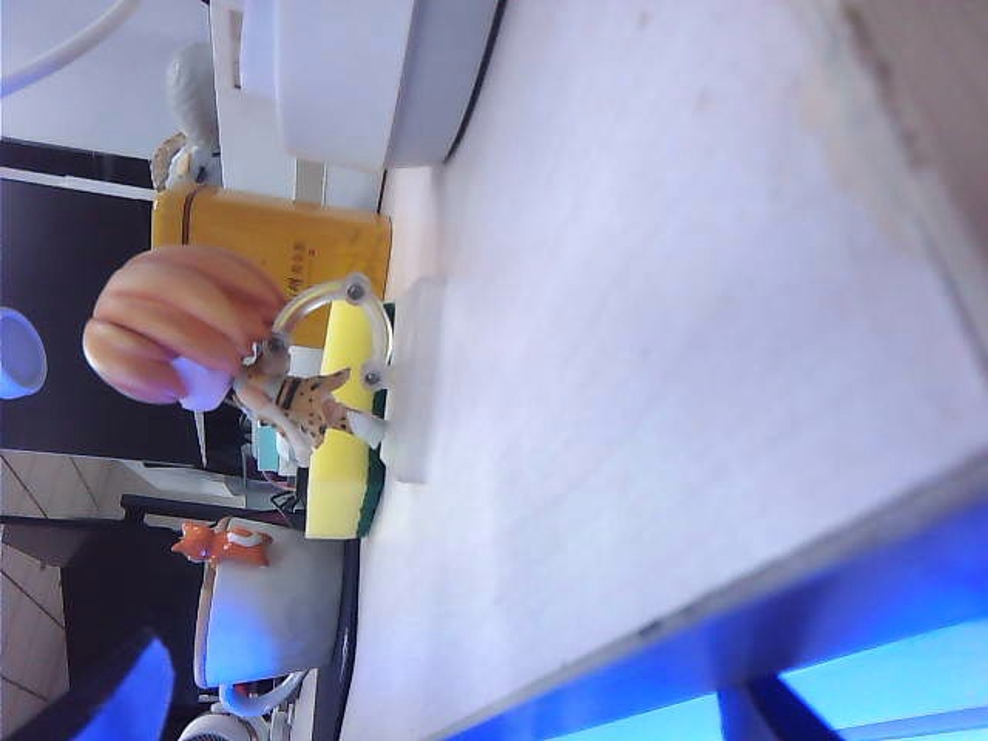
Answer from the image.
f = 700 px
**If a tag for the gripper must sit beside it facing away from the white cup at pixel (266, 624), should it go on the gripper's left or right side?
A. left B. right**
B

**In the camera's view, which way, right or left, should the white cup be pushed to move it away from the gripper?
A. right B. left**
B

